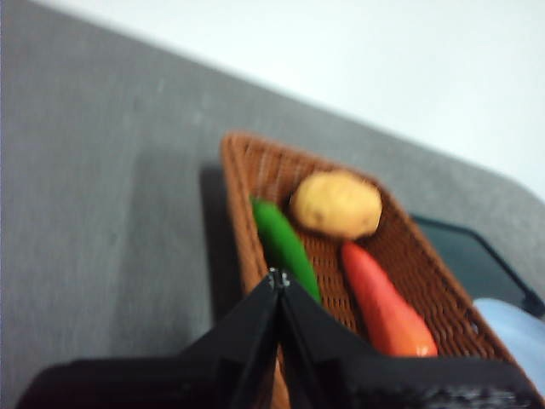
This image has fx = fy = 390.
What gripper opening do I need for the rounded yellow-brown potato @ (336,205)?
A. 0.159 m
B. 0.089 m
B
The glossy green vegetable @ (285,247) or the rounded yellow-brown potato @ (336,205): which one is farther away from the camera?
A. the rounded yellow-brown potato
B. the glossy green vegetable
A
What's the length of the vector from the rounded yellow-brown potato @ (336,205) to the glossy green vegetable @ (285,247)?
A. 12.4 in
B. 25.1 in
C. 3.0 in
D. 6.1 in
C
